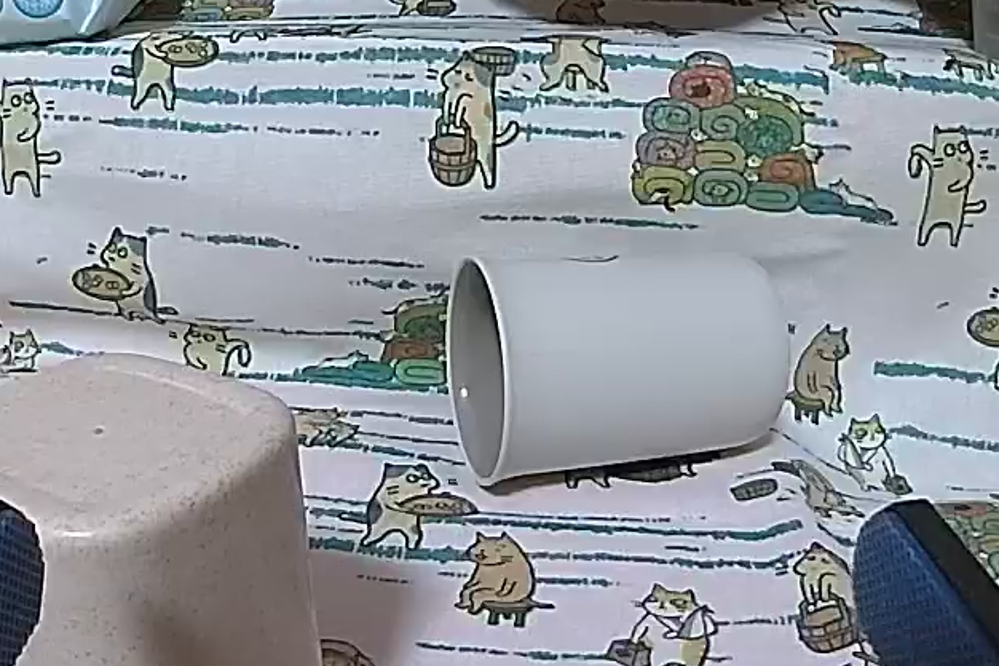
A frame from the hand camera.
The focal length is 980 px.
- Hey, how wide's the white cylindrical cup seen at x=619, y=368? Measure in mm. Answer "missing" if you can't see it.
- around 74 millimeters
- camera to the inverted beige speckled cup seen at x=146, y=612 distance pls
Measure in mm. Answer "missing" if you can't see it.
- around 149 millimeters
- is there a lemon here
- nope
